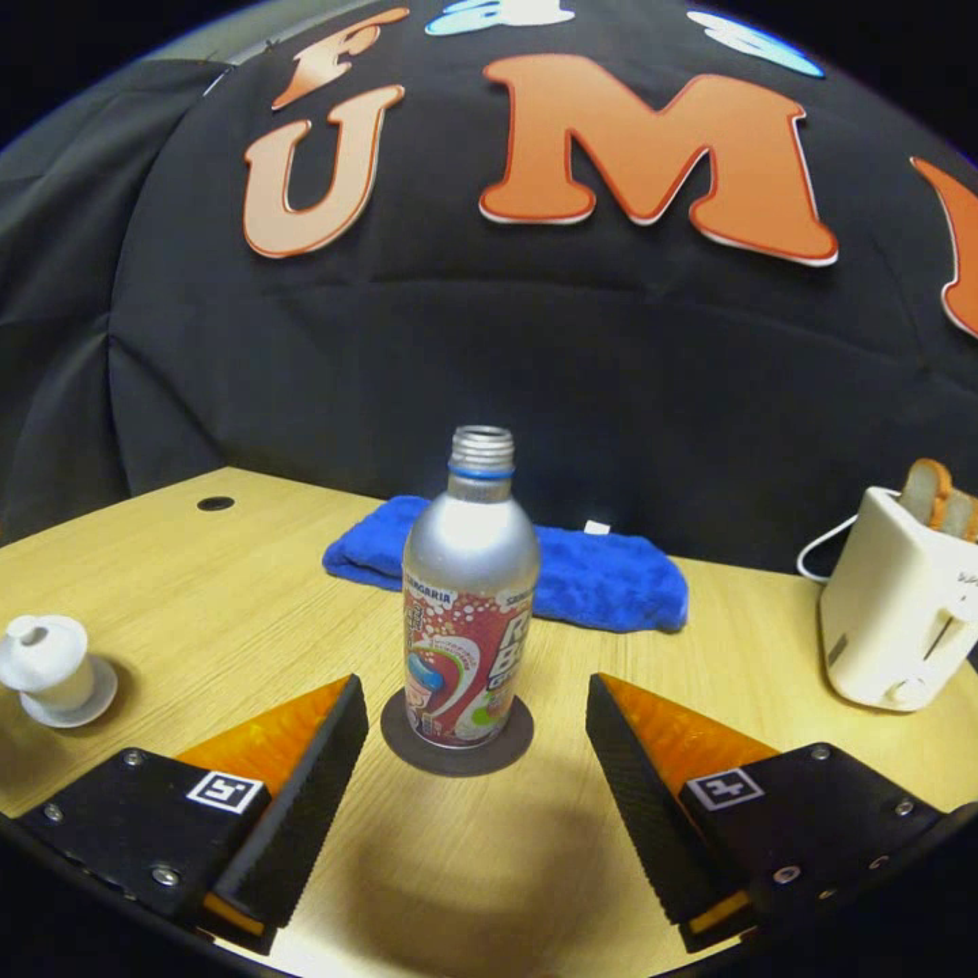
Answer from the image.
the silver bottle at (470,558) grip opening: 50 mm
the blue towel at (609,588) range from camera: 350 mm
